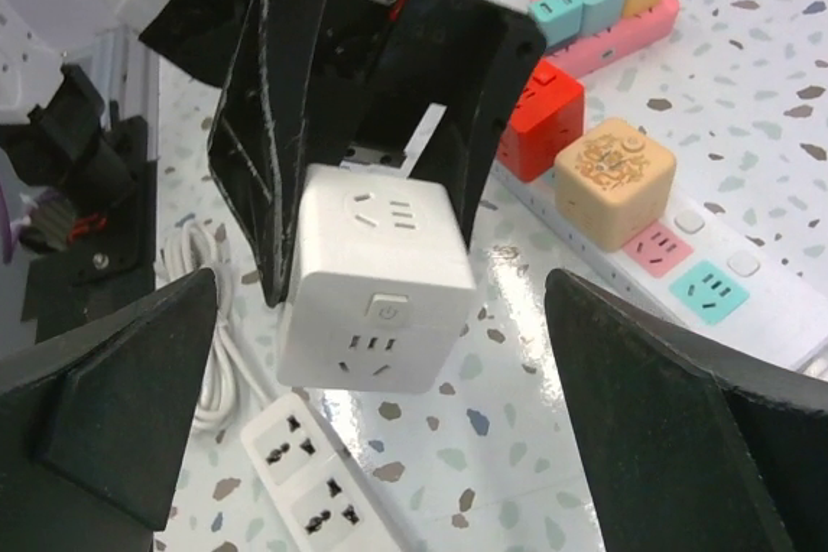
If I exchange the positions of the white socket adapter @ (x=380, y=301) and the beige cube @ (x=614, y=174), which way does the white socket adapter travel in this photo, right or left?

right

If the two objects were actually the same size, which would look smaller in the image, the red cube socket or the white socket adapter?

the red cube socket

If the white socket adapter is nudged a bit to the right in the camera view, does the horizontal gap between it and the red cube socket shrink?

yes

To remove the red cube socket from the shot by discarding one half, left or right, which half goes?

right

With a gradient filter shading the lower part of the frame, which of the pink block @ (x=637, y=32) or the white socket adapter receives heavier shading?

the white socket adapter

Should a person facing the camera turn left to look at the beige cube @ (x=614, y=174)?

yes

